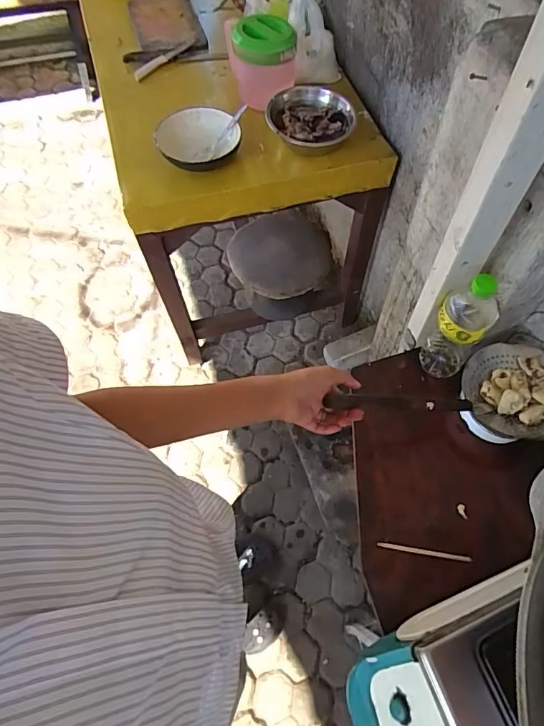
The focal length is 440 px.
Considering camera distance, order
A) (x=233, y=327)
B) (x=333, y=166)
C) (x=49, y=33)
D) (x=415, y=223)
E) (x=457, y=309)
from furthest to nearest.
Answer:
1. (x=49, y=33)
2. (x=233, y=327)
3. (x=333, y=166)
4. (x=415, y=223)
5. (x=457, y=309)

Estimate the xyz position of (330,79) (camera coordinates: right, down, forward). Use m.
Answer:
(0.147, -0.707, 1.047)

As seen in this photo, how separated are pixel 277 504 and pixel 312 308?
628 millimetres

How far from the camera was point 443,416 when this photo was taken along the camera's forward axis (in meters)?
0.735

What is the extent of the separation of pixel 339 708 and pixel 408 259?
44.05 inches

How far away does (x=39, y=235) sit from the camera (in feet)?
6.110

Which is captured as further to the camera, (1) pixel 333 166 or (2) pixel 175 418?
(1) pixel 333 166

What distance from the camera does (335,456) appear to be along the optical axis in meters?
1.370

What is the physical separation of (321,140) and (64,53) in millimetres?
1911

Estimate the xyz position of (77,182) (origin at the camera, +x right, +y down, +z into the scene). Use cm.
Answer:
(-83.1, -78.8, 195.7)

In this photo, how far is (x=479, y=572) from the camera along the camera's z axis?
0.617 meters

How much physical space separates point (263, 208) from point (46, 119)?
5.780 feet

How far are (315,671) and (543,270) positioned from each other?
1.145 metres

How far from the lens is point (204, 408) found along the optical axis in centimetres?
48.4

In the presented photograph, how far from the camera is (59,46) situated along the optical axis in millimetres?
2100

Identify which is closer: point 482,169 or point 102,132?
point 482,169

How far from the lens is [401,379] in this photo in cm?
77.1

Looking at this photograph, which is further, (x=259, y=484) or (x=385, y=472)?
(x=259, y=484)

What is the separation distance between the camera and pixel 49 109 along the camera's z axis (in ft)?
7.013

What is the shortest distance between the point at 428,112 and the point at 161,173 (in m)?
0.551

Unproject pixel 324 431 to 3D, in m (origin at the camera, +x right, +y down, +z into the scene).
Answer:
(0.070, 0.088, 0.569)

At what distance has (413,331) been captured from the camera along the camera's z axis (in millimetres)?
768

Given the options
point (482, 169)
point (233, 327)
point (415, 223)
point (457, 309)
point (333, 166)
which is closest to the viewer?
point (482, 169)
